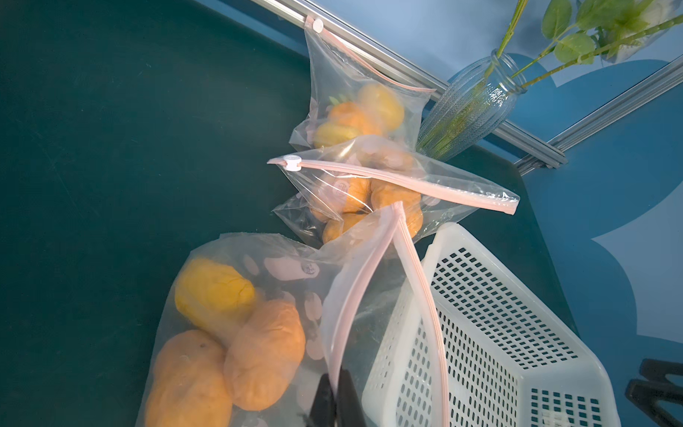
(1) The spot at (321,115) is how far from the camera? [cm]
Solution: 37.5 centimeters.
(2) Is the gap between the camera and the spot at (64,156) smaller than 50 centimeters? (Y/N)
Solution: Y
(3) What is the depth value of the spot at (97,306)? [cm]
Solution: Estimated at 20.3 centimeters.
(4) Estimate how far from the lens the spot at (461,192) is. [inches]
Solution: It's about 9.6 inches away.
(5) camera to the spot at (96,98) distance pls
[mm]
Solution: Roughly 269 millimeters.
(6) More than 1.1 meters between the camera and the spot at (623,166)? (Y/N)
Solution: N
